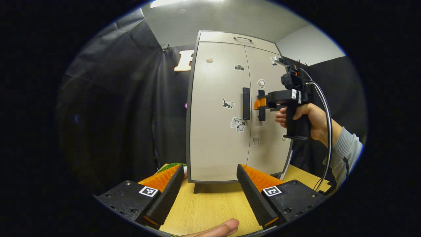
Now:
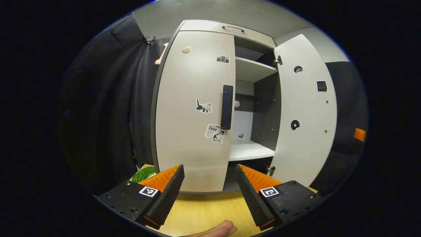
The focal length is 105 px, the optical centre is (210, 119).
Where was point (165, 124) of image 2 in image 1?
[198, 118]
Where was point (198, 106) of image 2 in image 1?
[225, 104]
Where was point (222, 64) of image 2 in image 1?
[239, 72]
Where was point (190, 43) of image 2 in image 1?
[211, 54]
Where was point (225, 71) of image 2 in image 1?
[242, 77]
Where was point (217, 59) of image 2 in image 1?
[235, 67]
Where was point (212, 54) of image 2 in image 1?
[230, 63]
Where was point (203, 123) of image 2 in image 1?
[228, 117]
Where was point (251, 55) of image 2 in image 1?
hidden
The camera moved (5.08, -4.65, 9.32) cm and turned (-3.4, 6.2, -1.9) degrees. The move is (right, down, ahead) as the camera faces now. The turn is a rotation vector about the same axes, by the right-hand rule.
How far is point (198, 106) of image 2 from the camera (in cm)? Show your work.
Same point in image 1: (225, 104)
Lens distortion: small
With the camera's turn undone = (225, 104) rotated by (3.4, -6.2, 1.9) degrees = (214, 98)
Parallax in x = 214 − 198 = 16 px
Pixels from centre = 214 − 210 = 4 px
Depth = (focal length × move right − pixels from centre × move ahead) ÷ parallax = (105 × 5.08 − 4 × 9.32) ÷ 16 = (533.4 − 37.28) ÷ 16 = 496.12 ÷ 16 = 31.0 cm
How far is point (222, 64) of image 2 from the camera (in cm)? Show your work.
Same point in image 1: (239, 72)
Lens distortion: too large to triangulate
Depth ≈ 31.1 cm
